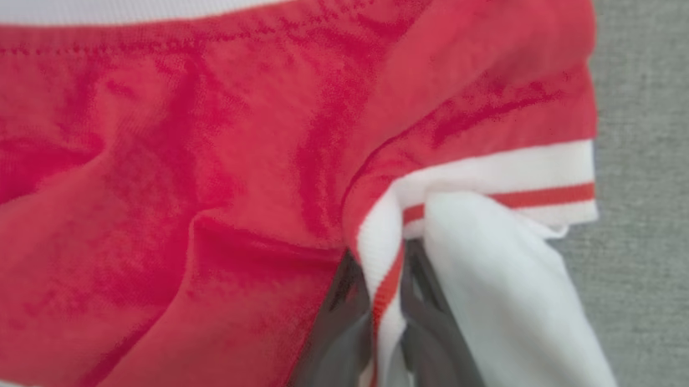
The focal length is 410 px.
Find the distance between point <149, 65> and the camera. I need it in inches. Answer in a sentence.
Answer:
Point <149, 65> has a depth from the camera of 3.6 inches.
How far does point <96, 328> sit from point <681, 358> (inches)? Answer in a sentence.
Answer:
A string stretched from point <681, 358> to point <96, 328> would measure 5.4 inches.
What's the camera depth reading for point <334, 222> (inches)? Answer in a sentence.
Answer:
Measured from the camera, point <334, 222> is 3.5 inches away.
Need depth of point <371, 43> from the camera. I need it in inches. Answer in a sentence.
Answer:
Point <371, 43> lies at roughly 3.4 inches from the camera.
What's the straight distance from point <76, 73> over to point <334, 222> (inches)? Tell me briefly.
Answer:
Straight-line distance, point <76, 73> to point <334, 222>: 2.6 inches.
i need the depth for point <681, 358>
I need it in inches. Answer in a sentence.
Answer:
In this image, the depth of point <681, 358> is roughly 3.4 inches.
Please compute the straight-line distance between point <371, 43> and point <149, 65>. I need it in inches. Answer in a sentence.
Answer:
The actual distance between point <371, 43> and point <149, 65> is close to 1.9 inches.
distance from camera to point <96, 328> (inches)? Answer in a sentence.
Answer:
Looking through the camera, point <96, 328> is about 3.7 inches away.
